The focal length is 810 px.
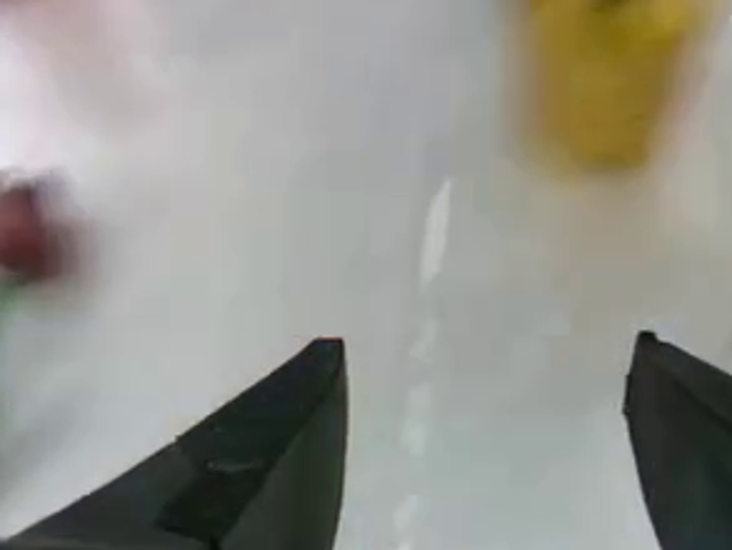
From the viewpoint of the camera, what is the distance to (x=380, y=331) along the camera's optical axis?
0.300 metres

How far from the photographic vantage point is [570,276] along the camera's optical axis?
0.297 metres

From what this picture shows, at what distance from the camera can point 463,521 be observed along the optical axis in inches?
10.29

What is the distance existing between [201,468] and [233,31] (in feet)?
1.152

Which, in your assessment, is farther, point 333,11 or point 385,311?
point 333,11

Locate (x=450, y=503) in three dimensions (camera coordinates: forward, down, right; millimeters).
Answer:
(265, 74, 28)

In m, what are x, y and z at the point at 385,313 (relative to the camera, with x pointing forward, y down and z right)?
(0.303, 0.014, 0.008)

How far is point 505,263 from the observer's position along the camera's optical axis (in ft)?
0.998

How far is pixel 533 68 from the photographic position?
0.990ft

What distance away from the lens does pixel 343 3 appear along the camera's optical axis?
387 mm

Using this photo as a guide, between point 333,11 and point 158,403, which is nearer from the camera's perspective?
point 158,403

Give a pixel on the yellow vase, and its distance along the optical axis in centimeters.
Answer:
[613,13], 25.8 centimeters

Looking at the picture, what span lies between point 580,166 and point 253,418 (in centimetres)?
26.4

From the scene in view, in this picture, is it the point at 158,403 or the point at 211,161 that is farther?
the point at 211,161

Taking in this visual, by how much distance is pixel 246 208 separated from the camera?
1.107 ft

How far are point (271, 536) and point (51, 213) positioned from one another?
303mm

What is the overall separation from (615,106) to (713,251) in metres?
0.065

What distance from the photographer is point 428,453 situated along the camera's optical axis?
0.899ft
